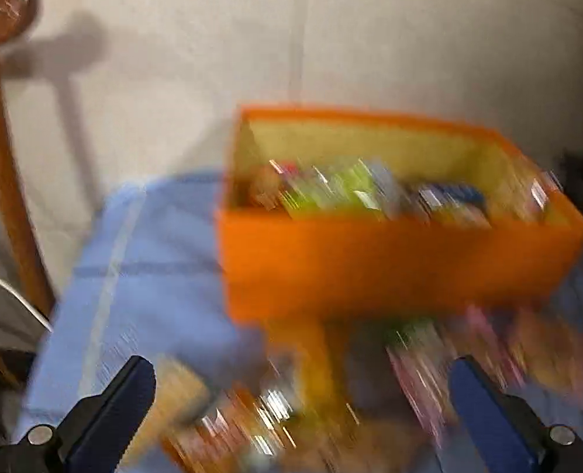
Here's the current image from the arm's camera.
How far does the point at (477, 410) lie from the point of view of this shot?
Roughly 82 mm.
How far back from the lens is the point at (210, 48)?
I'd say 372 mm.
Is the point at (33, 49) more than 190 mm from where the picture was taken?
Yep.
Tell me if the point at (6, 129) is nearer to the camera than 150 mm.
Nope.
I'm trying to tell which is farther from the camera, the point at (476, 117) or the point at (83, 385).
Probably the point at (476, 117).
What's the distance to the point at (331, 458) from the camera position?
Around 191 mm.
